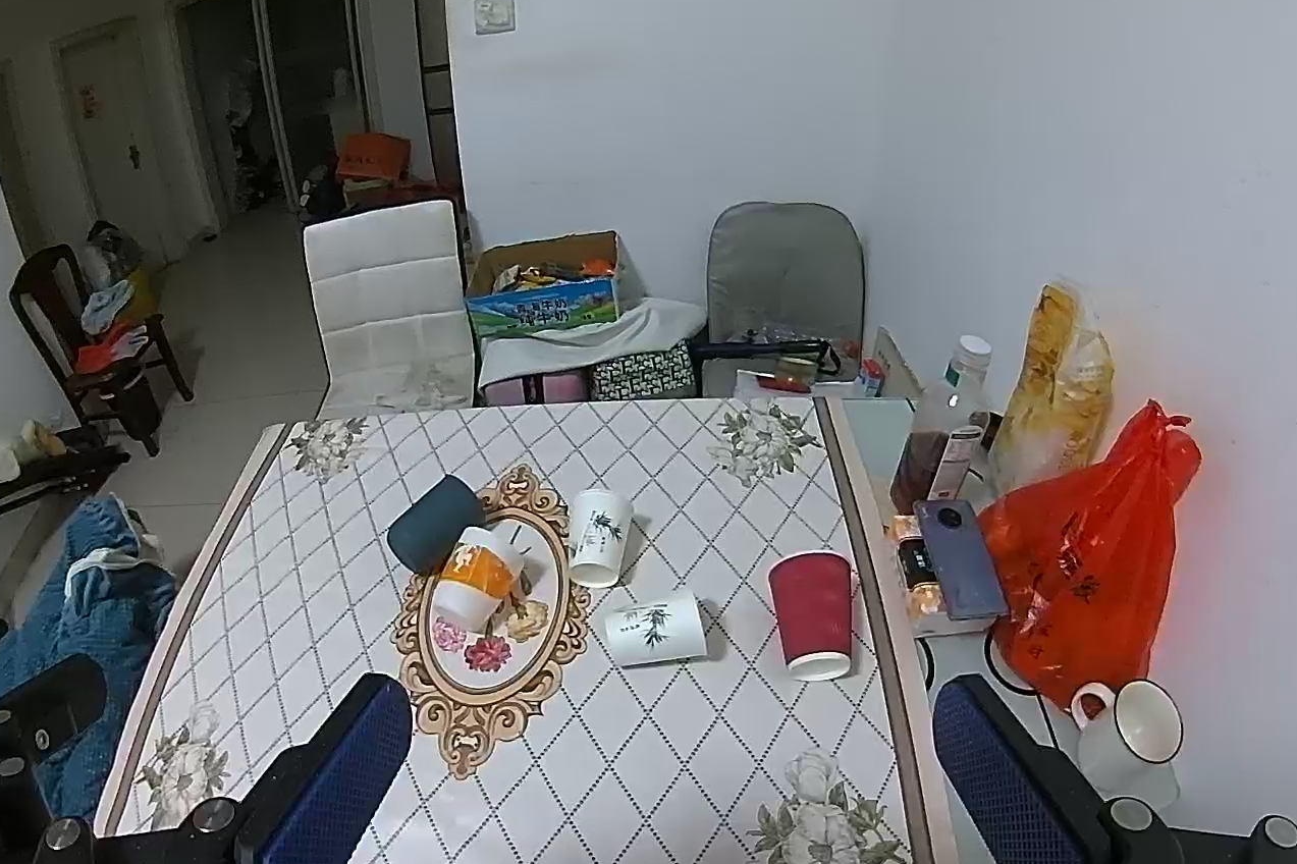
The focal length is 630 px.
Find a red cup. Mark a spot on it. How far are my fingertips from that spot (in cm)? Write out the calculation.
Where the fingertips would meet: pixel (677, 669), depth ≈ 12.9 cm
Red cup: pixel (809, 586), depth ≈ 65.7 cm
Forward = object depth - fingertip depth = 65.7 - 12.9 = 52.8 cm
Right of the fingertips ≈ 14.6 cm
Down from the fingertips ≈ 6.0 cm
Total distance = sqrt(forward^2 + right^2 + down^2) = sqrt(52.8^2 + 14.6^2 + 6.0^2) = 55.1 cm
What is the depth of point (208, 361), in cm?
274.8
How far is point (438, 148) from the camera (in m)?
3.47
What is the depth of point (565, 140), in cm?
134.6
